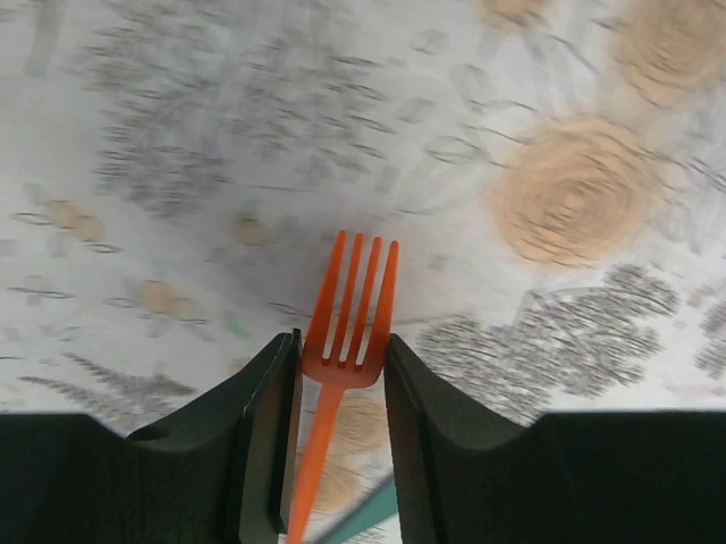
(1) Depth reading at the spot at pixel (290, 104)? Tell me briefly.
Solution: 12.2 cm from the camera.
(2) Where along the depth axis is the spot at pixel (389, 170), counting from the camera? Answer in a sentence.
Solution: The depth is 12.8 cm.
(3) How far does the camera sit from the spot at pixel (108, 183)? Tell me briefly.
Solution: Depth: 13.8 cm.
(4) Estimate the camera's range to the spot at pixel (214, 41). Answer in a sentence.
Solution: It's roughly 11.6 cm from the lens.
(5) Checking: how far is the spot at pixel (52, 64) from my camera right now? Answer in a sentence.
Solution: I'd estimate 12.2 cm.
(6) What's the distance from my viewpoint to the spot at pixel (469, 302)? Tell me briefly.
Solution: Around 14.6 cm.
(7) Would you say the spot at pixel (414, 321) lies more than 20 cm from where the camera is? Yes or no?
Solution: no
